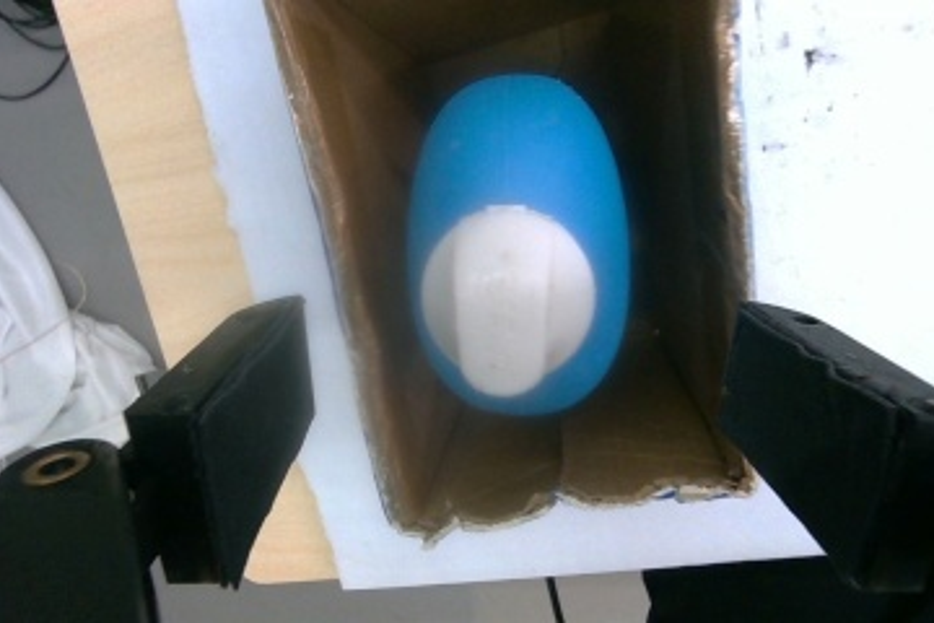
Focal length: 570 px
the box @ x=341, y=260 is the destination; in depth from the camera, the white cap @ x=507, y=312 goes farther
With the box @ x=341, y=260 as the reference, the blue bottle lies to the right in the picture.
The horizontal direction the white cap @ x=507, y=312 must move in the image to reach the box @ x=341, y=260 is left.
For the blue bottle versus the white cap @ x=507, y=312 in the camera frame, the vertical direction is up.
